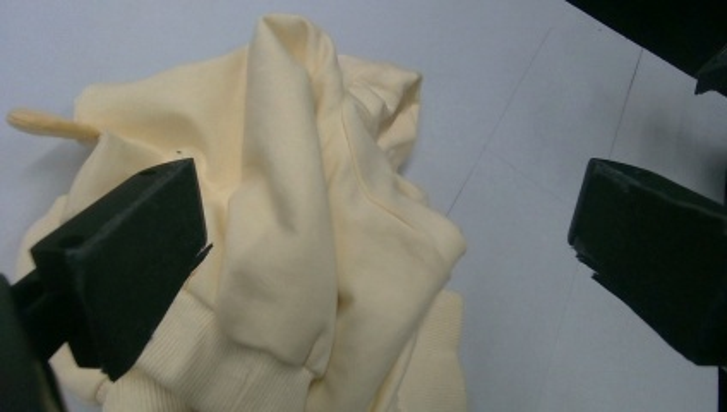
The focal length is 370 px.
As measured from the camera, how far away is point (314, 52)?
0.178m

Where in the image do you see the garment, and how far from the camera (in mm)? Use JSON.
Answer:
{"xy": [300, 239], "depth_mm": 136}

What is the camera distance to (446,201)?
0.241 metres

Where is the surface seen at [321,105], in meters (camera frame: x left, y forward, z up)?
(0.019, 0.172, 0.046)

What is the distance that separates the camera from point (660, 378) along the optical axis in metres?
0.226

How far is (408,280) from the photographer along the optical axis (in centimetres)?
14.5

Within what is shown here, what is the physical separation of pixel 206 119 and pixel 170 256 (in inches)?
5.23

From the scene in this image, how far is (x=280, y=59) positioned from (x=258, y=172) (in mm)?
52

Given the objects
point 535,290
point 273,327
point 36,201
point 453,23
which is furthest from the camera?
point 453,23

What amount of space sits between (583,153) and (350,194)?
230 mm

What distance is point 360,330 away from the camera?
0.461ft

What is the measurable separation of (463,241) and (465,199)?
9.1 cm

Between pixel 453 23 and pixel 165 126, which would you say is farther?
pixel 453 23

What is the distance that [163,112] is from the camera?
0.602ft

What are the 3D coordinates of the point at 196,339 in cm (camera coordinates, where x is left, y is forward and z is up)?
(6.0, 13.4, -4.8)

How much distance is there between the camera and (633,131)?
32.3cm

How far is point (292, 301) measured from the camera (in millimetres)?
130

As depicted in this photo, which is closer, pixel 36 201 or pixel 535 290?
pixel 36 201
